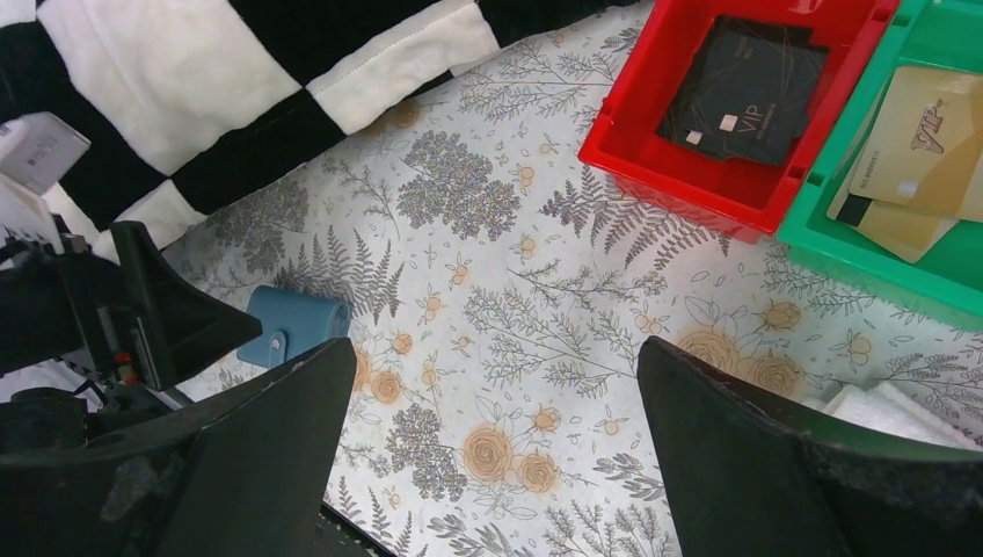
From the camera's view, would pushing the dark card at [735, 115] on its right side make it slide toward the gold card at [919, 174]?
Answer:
no
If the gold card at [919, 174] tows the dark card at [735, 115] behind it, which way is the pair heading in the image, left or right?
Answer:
right
